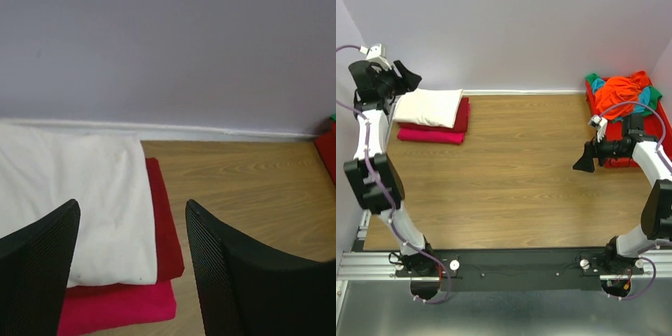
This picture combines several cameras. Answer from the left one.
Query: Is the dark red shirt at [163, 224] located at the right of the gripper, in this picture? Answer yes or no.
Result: Yes
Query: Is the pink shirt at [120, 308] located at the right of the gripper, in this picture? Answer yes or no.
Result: No
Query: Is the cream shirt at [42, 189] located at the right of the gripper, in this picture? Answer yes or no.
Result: No
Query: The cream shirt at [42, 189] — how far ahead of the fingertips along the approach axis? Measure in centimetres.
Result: 10.8 cm
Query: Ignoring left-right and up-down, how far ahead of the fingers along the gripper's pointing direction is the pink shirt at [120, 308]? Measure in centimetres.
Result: 0.6 cm
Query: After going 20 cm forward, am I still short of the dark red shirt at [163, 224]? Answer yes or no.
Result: No
